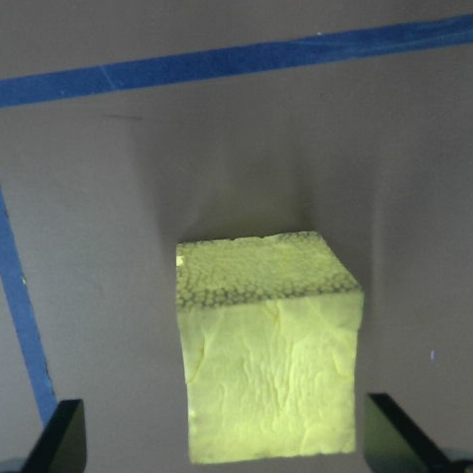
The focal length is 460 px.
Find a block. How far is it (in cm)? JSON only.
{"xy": [270, 304], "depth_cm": 13.8}
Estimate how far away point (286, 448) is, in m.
0.155
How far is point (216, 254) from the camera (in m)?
0.178
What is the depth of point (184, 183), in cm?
18.5
